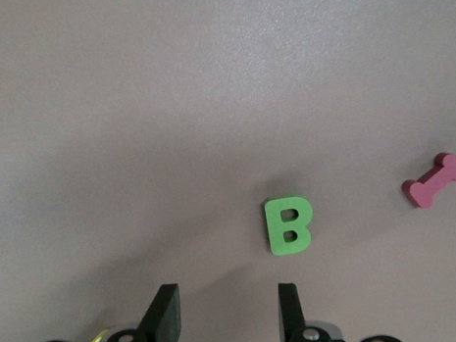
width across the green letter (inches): 0.9
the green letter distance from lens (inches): 8.0
